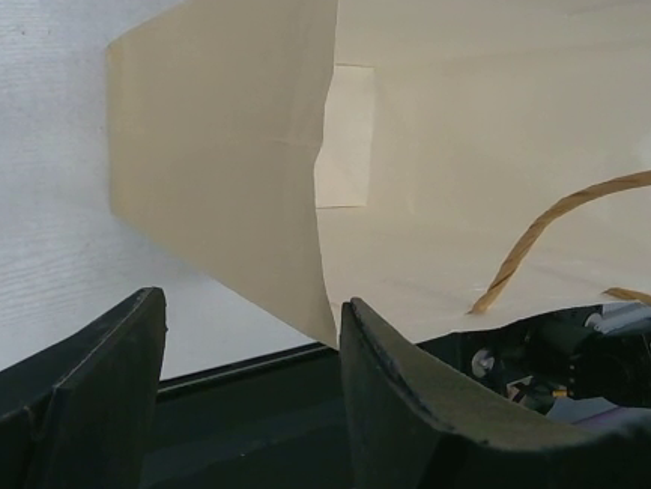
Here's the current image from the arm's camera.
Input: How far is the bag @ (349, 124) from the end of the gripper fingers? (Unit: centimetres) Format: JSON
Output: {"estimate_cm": 33.8}
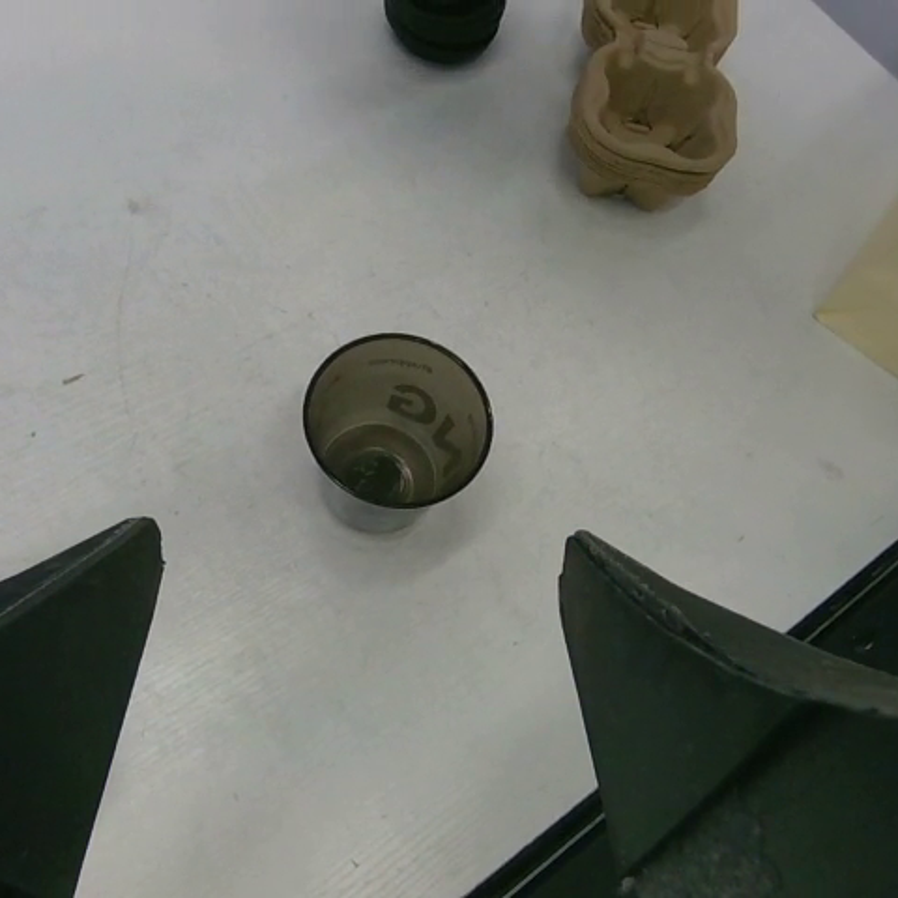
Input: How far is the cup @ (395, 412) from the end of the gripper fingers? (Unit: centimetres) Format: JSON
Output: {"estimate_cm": 26.6}
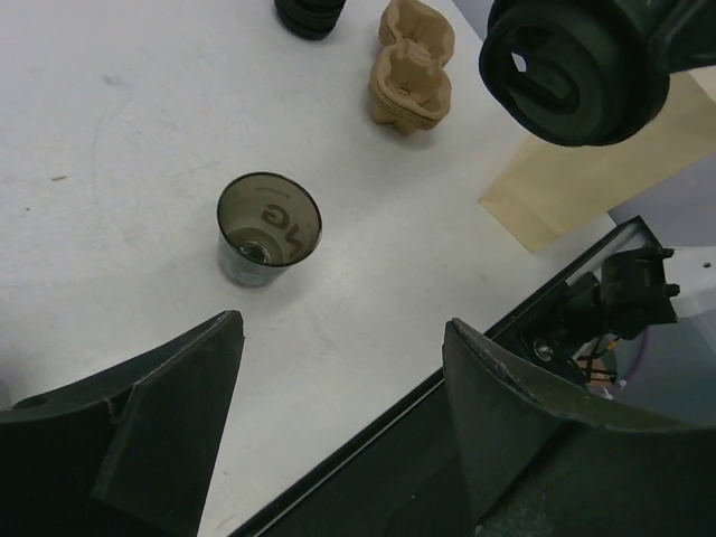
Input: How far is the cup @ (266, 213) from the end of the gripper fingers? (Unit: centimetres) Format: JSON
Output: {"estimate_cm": 29.6}
